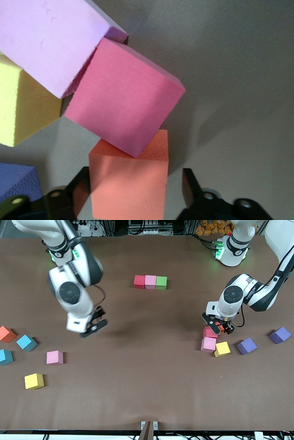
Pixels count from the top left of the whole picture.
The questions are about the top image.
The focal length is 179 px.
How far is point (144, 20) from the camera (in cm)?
15.4
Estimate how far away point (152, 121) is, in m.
0.118
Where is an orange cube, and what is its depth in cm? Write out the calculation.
Position in the image: (129, 183)
Opposite edges: (89, 174), (167, 174)
Apparent size = 167 - 89 = 78 px
True size: about 5.9 cm
Depth = focal length * true size / apparent size = 179 * 5.9 / 78 = 13.5 cm
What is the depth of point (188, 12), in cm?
14.9
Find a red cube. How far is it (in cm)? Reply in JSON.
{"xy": [124, 109], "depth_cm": 11.7}
